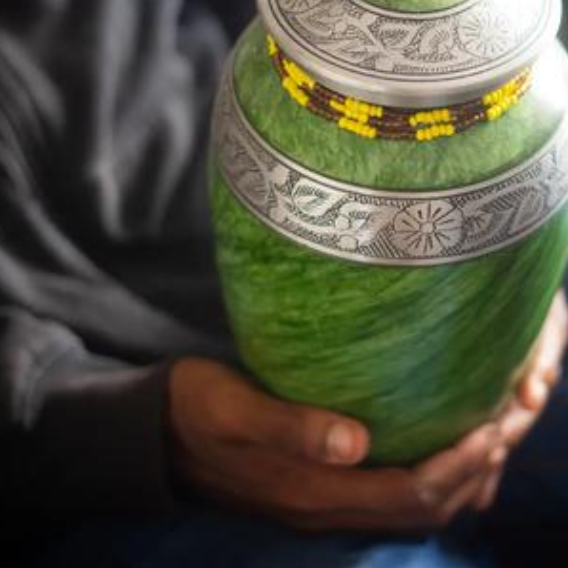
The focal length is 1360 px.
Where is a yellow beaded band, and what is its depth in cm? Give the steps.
Position in the image: (393, 115)
Edge pixels: (281, 84), (502, 115)
Size in pixels = sqrt((502 - 281)**2 + (115 - 84)**2) = 223 px
Physical size ~ 9.3 cm
Depth = focal length * physical size / size in pixels = 1360 * 9.3 / 223 = 56.7 cm
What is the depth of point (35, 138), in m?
0.744
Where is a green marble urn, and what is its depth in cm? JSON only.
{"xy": [395, 172], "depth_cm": 57.0}
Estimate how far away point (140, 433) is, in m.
0.708
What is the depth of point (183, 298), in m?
0.795
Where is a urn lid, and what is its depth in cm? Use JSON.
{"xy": [406, 2], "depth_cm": 56.3}
